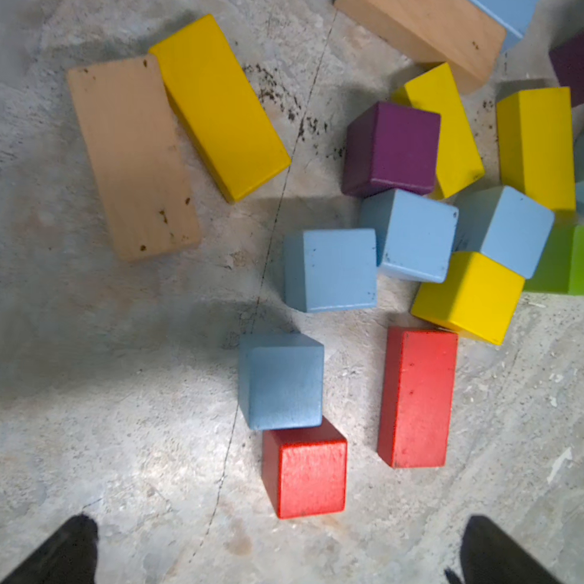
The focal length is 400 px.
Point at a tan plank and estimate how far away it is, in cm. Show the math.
Pixel: (125, 115)
Edge pixels: (92, 168), (177, 145)
Apparent span = √((177 - 92)² + (168 - 145)²) = 88 px
Actual span ≈ 2.8 cm
Depth = focal length · actual span / apparent span = 400 · 2.8 / 88 = 12.7 cm
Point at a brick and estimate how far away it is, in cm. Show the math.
Pixel: (420, 350)
Edge pixels: (411, 467), (423, 330)
Apparent span = √((423 - 411)² + (467 - 330)²) = 138 px
Actual span ≈ 6.1 cm
Depth = focal length · actual span / apparent span = 400 · 6.1 / 138 = 17.7 cm
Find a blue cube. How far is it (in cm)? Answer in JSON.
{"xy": [502, 220], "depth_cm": 16.8}
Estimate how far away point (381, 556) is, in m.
0.20
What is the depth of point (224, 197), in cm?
16.8
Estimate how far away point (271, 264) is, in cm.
17.7
